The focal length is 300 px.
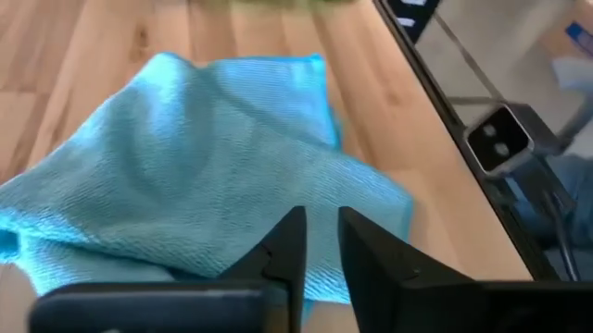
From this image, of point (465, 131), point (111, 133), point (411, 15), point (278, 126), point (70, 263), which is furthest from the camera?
point (411, 15)

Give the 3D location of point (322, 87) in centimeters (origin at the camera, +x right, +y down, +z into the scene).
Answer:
(1.8, -6.3, 23.2)

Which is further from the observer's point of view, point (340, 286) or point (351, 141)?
point (351, 141)

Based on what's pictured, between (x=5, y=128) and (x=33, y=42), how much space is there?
88 mm

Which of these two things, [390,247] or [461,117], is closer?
[390,247]

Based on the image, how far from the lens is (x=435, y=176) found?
23.7cm

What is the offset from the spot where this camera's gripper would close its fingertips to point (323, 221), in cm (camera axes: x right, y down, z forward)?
(0.4, 1.1, 6.5)

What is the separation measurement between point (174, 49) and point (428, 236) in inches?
9.93

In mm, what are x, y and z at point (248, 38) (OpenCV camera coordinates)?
(-48, -126, 288)

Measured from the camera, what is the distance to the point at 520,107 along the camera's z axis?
218mm

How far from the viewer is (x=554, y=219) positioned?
20.0 cm

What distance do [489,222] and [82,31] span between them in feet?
1.176

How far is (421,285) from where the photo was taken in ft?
0.182

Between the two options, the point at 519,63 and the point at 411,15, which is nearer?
the point at 411,15

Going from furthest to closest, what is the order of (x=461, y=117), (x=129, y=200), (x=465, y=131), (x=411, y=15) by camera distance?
(x=411, y=15)
(x=461, y=117)
(x=465, y=131)
(x=129, y=200)

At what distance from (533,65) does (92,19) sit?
2.704 m

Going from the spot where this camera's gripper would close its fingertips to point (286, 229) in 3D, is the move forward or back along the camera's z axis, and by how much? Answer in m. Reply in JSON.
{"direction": "back", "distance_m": 0.027}

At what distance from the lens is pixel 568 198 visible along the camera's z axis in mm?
196

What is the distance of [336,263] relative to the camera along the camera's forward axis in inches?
6.09

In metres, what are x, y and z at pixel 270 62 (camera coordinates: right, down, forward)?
(-0.022, -0.081, 0.227)

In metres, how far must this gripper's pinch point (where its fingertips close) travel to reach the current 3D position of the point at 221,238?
0.073

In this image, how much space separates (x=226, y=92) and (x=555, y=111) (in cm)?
230.7

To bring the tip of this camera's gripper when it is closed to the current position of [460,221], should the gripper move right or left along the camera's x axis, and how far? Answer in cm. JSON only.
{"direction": "right", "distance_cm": 10.8}

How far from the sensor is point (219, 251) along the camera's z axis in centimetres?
15.1

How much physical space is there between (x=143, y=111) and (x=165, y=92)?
1.9 centimetres

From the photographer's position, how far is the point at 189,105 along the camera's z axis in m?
0.198

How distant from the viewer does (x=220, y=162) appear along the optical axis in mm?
189
